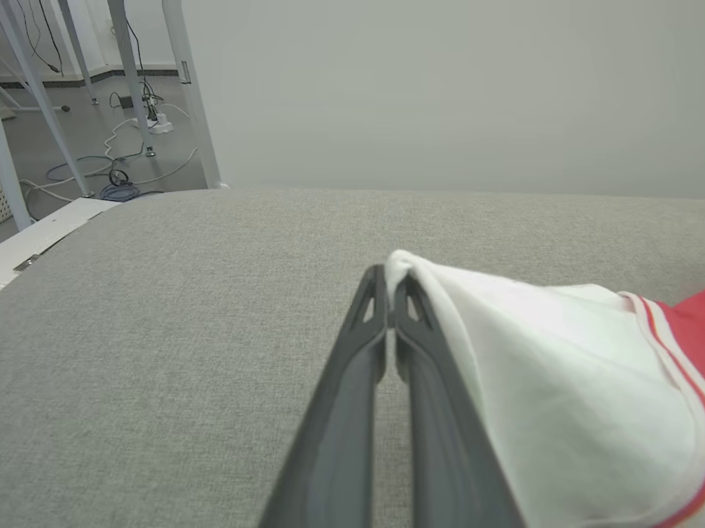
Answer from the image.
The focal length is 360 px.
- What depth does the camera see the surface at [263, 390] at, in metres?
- about 0.211 m
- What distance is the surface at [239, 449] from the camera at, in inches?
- about 7.3 in
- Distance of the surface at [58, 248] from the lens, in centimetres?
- about 36.3 cm
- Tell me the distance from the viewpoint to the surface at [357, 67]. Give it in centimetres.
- about 55.3 cm
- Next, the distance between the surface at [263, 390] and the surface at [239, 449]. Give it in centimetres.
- about 3.3 cm
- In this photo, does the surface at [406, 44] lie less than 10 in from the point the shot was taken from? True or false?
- false
